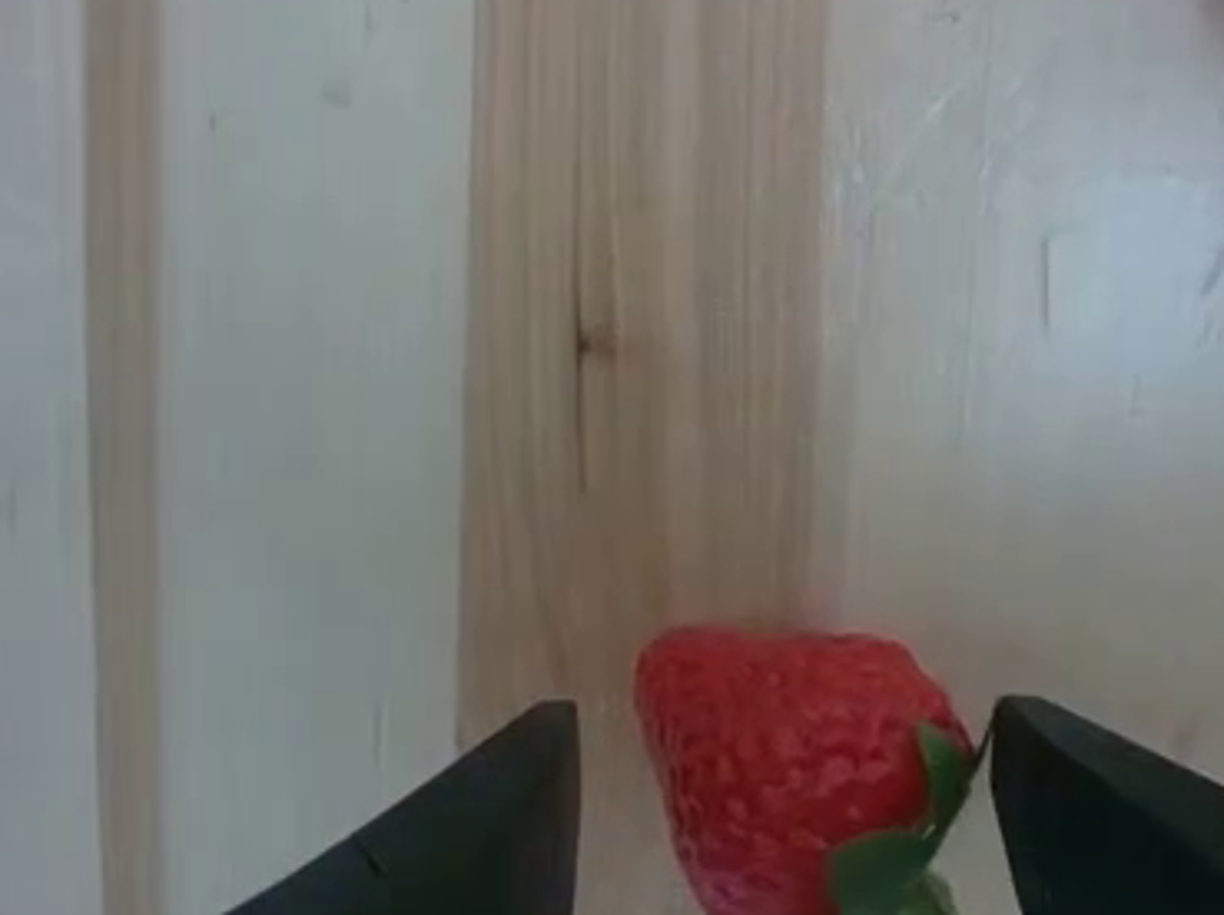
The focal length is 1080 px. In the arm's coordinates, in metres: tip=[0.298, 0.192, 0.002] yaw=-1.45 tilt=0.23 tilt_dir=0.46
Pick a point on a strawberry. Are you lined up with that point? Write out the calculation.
Strawberry: pixel (781, 777)
Going straight down, the gripper lands at: (793, 736)
Error right in the picture ~ -0.001 m
Error up in the picture ~ -0.002 m
Picture right, in the arm's axes = (cos(yaw), sin(yaw)) = (cos(-1.45), sin(-1.45)) = (0.121, -0.993)
Picture up, in the arm's axes = (-sin(yaw), cos(yaw)) = (0.993, 0.121)
Move = error right * picture right + error up * picture up = -0.001 * (0.121, -0.993) + (-0.002) * (0.993, 0.121) = (-0.002, 0.001) m
Target = tip + move = (0.298, 0.192) + (-0.002, 0.001) = (0.296, 0.193) m
Distance to move = sqrt((-0.002)**2 + 0.001**2) = 0.002 m
Lined up (within 0.02 m)? 0.002 < 0.02, so yes
